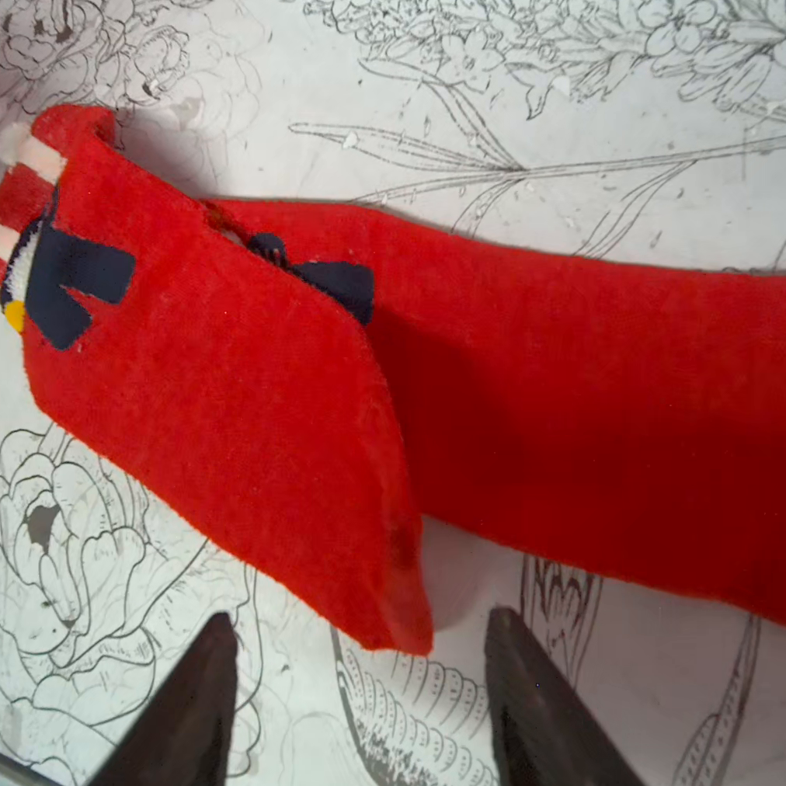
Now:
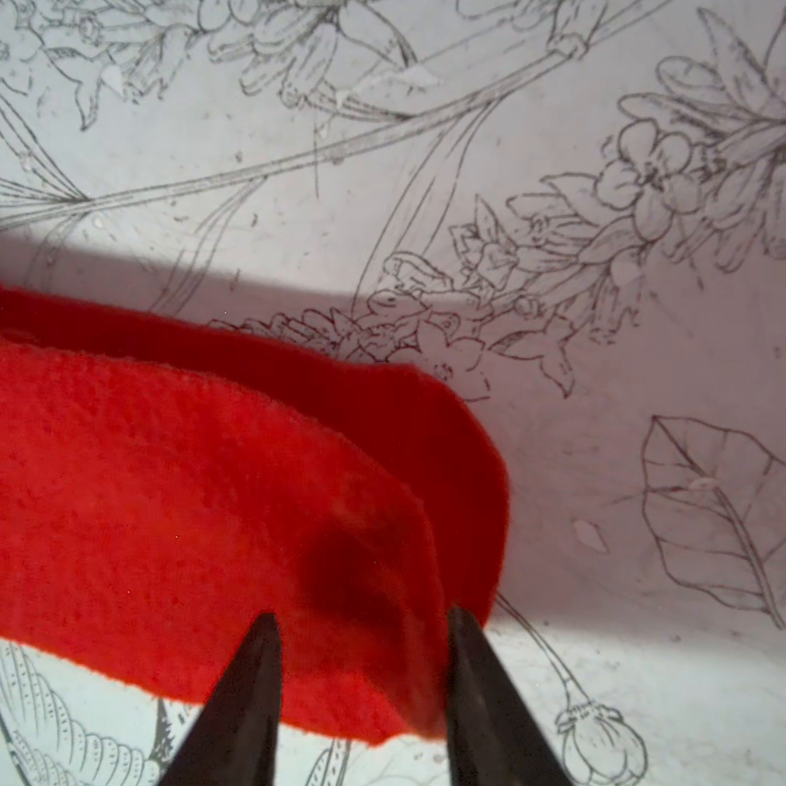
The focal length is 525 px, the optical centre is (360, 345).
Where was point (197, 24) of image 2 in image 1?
[644, 51]
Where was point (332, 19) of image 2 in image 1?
[767, 52]
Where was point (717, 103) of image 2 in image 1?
out of view
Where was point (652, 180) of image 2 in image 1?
out of view
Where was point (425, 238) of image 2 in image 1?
out of view
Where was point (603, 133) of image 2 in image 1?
out of view
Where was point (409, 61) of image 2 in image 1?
out of view
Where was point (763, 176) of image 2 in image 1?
out of view
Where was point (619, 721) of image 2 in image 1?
out of view
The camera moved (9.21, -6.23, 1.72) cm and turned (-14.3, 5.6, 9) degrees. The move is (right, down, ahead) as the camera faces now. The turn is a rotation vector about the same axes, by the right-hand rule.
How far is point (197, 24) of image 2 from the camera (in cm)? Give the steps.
Match in image 1: (644, 51)
Lens distortion: small, but non-square pixels can throw off triangulation
Estimated depth ≈ 12.2 cm
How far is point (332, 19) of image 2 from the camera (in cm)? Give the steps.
Match in image 1: (767, 52)
Lens distortion: small, but non-square pixels can throw off triangulation
Estimated depth ≈ 11.6 cm
